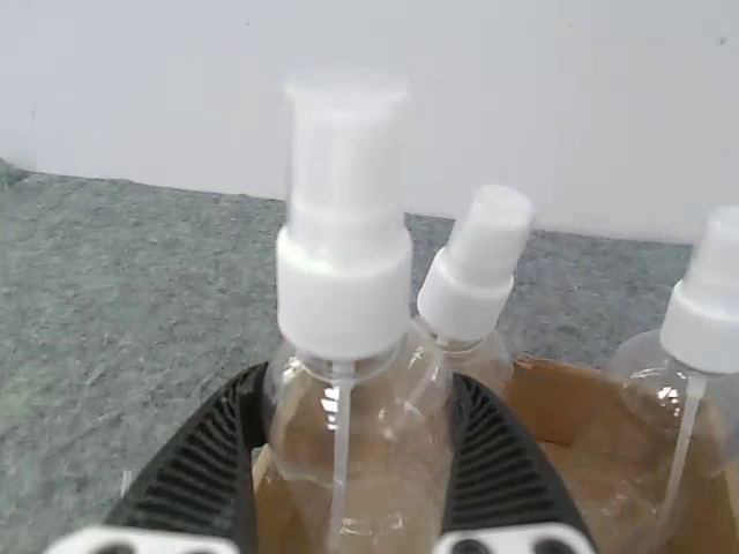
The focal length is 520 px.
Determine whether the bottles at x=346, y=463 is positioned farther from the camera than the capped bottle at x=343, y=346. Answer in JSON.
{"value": true}

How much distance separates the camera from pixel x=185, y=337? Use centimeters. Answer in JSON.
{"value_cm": 30.5}

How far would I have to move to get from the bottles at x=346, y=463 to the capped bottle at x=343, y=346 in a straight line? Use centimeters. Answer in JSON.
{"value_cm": 3.5}

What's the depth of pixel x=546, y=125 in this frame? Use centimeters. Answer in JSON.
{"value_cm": 33.8}

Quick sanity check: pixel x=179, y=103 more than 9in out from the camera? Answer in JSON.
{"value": true}

